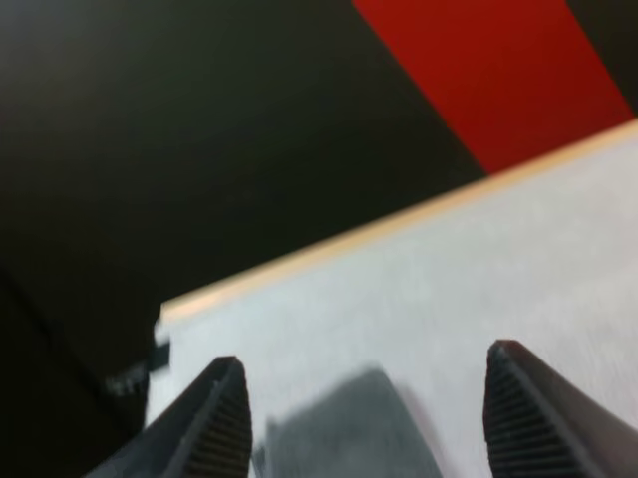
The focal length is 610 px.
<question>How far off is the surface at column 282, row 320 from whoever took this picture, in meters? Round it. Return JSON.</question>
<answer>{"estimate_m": 0.70}</answer>
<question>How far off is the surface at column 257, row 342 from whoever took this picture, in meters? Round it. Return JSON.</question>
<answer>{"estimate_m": 0.68}</answer>
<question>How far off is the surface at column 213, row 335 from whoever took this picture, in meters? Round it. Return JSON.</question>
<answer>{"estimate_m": 0.74}</answer>
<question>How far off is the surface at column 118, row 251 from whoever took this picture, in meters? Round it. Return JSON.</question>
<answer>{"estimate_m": 1.23}</answer>
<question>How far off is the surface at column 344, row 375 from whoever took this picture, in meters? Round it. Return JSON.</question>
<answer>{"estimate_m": 0.58}</answer>
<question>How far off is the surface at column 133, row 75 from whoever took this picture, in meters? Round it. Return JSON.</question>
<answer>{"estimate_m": 1.02}</answer>
